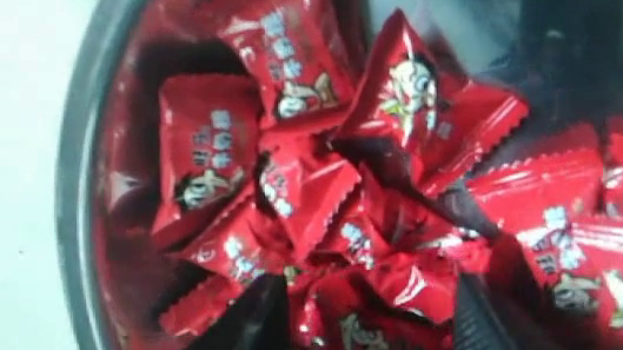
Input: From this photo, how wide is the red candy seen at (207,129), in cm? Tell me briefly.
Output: Edge to edge, the red candy seen at (207,129) spans 2.0 cm.
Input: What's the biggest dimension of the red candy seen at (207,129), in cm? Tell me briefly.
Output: The object referred to as the red candy seen at (207,129) is roughly 3.6 cm long.
